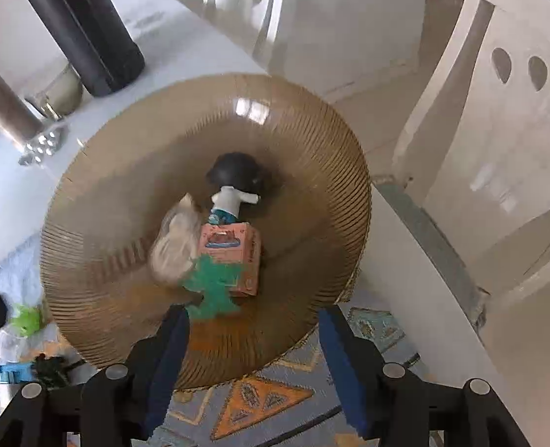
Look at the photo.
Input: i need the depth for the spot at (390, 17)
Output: Looking through the camera, the spot at (390, 17) is about 104.4 centimetres away.
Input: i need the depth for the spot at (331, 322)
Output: Looking through the camera, the spot at (331, 322) is about 10.4 centimetres away.
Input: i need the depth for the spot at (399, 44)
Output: Looking through the camera, the spot at (399, 44) is about 120.7 centimetres away.
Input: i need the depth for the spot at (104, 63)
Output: Looking through the camera, the spot at (104, 63) is about 34.9 centimetres away.
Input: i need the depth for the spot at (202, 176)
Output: Looking through the camera, the spot at (202, 176) is about 28.1 centimetres away.
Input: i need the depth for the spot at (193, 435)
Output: Looking through the camera, the spot at (193, 435) is about 18.4 centimetres away.
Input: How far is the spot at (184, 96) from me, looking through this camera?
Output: The camera's distance to the spot at (184, 96) comes out to 26.7 centimetres.
